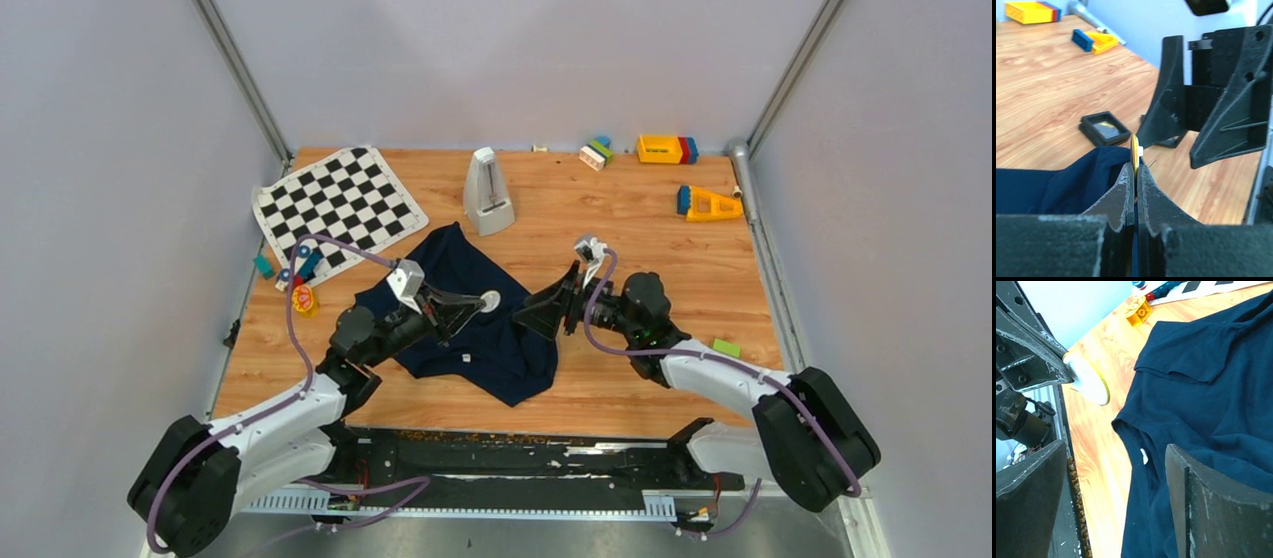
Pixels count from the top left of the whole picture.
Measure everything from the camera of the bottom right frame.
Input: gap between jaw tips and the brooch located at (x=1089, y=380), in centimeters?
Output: 4.6 centimeters, roughly.
